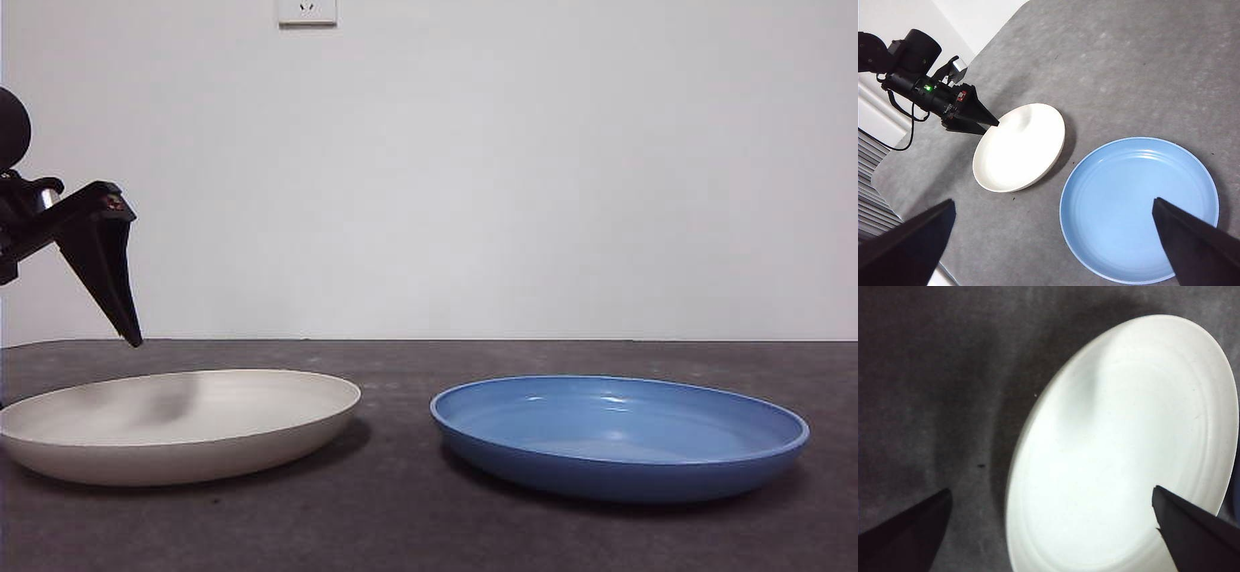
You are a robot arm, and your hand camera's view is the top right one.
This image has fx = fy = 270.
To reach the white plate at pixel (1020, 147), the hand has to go left.
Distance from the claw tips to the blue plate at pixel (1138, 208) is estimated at 27 cm.
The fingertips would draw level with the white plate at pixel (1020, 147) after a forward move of 38 cm.
